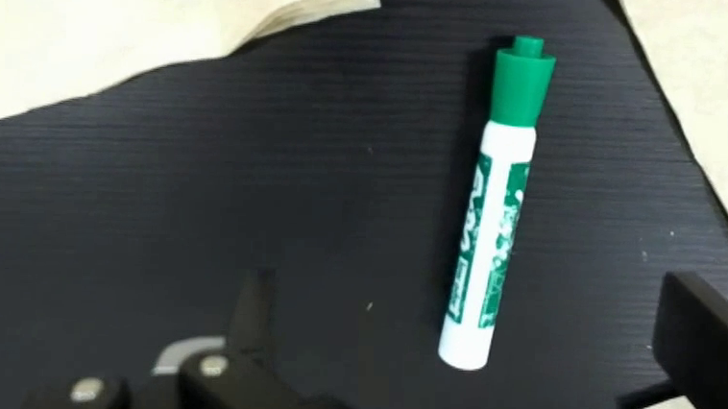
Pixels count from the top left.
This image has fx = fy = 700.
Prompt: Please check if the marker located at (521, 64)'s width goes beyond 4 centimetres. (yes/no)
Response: No

